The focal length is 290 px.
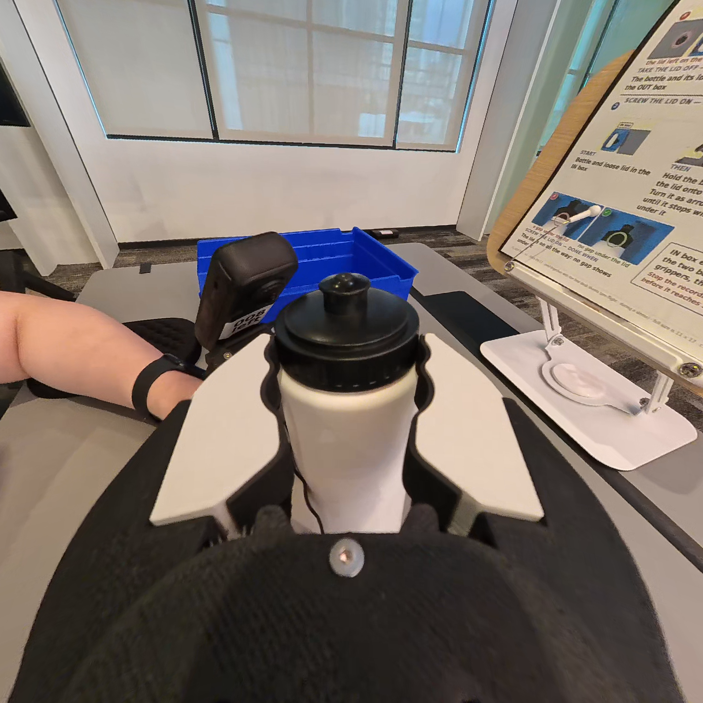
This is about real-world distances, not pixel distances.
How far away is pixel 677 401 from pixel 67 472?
2.200 metres

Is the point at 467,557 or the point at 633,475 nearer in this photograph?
the point at 467,557

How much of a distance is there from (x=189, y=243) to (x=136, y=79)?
106.6cm

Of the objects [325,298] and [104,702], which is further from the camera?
[325,298]

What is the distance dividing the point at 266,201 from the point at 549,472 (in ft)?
9.791

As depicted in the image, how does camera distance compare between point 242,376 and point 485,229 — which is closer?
point 242,376

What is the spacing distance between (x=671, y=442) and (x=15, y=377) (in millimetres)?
719

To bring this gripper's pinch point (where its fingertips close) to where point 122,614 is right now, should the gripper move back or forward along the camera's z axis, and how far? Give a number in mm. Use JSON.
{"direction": "back", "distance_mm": 99}

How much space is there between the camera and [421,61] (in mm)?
2475

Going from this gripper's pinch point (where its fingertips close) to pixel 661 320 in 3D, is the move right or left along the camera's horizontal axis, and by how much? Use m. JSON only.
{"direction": "right", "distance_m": 0.265}

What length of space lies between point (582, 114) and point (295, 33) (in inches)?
109.19

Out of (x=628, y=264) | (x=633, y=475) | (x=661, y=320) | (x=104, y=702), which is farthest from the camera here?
(x=633, y=475)

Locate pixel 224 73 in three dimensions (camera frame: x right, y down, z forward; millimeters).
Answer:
(-901, -1977, 2095)

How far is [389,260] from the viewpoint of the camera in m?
0.478

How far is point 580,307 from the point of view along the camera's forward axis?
11.35 inches

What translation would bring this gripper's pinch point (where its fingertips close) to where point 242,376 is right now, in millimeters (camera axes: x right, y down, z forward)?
(-35, 15, -45)

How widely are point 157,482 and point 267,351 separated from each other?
57 millimetres

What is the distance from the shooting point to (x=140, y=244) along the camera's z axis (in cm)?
245.9

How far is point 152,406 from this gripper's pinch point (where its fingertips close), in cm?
23.4

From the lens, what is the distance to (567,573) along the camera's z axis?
0.170ft

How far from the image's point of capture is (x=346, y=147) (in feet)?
8.514

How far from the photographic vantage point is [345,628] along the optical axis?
0.043 m

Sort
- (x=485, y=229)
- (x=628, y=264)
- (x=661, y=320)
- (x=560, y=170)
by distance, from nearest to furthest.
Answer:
(x=661, y=320)
(x=628, y=264)
(x=560, y=170)
(x=485, y=229)

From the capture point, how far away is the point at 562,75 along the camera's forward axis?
251.4cm

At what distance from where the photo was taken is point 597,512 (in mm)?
61

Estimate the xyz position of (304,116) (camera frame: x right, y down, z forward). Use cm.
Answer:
(-38.7, -191.7, 240.8)

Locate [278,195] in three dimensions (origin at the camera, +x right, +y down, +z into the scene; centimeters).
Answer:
(-65.0, -137.9, 261.1)
